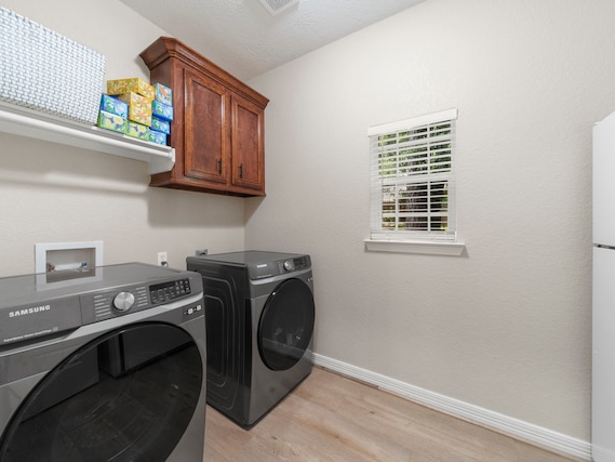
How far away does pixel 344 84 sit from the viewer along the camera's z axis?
75.9 inches

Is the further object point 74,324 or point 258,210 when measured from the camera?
point 258,210

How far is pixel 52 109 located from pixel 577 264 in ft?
8.38

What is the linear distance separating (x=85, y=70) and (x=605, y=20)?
2.44 meters

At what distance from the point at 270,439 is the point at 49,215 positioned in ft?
5.48

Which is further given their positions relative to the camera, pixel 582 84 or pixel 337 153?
pixel 337 153

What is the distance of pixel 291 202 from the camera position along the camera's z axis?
86.9 inches

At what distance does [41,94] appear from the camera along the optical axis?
1.08 meters

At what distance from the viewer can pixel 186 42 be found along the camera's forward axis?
77.6 inches

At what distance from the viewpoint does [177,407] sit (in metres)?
1.04

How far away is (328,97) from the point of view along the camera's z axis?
2.00 metres

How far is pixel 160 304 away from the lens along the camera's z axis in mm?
973

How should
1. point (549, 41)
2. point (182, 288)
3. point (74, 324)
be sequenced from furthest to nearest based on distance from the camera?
point (549, 41) > point (182, 288) > point (74, 324)

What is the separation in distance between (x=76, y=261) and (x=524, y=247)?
97.8 inches

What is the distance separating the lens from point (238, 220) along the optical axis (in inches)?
97.8

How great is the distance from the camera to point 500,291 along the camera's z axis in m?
1.43

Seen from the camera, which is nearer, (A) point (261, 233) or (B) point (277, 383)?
(B) point (277, 383)

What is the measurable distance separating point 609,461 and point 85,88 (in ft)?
9.24

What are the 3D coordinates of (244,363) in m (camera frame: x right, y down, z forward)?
(-0.36, 0.75, 1.45)

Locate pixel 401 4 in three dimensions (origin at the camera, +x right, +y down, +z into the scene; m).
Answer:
(0.60, -1.45, 1.64)

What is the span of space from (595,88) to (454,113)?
1.91 feet

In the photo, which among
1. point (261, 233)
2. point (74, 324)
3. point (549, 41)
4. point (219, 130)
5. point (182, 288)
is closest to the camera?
point (74, 324)

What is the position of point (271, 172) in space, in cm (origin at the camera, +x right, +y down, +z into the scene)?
(-32, -53, 231)
